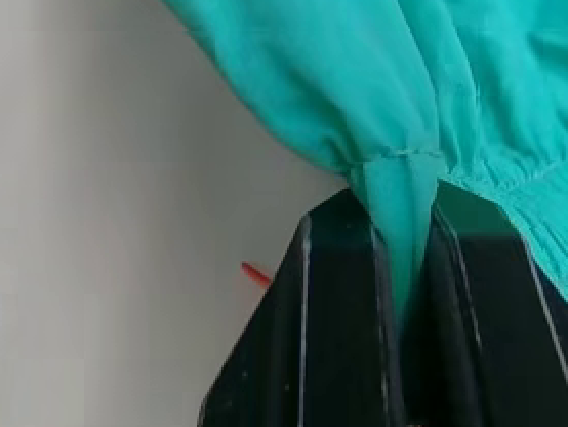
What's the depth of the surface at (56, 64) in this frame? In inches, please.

9.1 in

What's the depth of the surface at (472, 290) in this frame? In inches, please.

2.8 in

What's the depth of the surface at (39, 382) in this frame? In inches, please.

7.3 in

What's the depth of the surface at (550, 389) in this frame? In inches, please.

2.5 in

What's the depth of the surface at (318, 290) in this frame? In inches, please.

2.8 in

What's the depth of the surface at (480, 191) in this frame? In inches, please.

5.0 in

